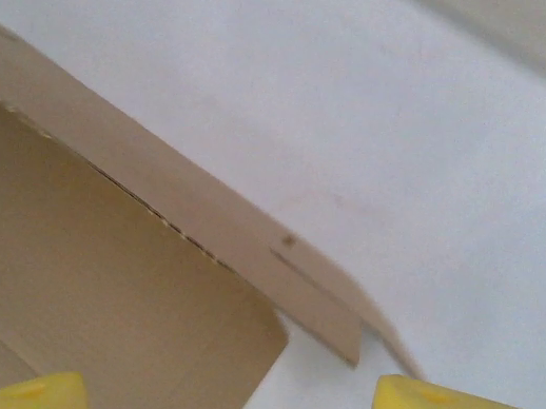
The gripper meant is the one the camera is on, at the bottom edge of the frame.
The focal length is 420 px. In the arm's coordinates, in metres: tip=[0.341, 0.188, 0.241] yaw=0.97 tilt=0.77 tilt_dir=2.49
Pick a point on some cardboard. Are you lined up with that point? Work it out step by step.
Cardboard: at (71, 275)
Going straight down, the gripper lands at: (215, 378)
Gap right in the image ~ -0.116 m
Gap up in the image ~ 0.077 m
Image right, in the arm's axes = (cos(yaw), sin(yaw)) = (cos(0.97), sin(0.97)) = (0.565, 0.825)
Image up, in the arm's axes = (-sin(yaw), cos(yaw)) = (-0.825, 0.565)
Move = gap right * image right + gap up * image up = -0.116 * (0.565, 0.825) + 0.077 * (-0.825, 0.565) = (-0.129, -0.052) m
Goal = tip + move = (0.341, 0.188) + (-0.129, -0.052) = (0.212, 0.136) m
Length of the move = sqrt((-0.129)**2 + (-0.052)**2) = 0.139 m
Lined up (within 0.02 m)? 0.139 >= 0.02, so no
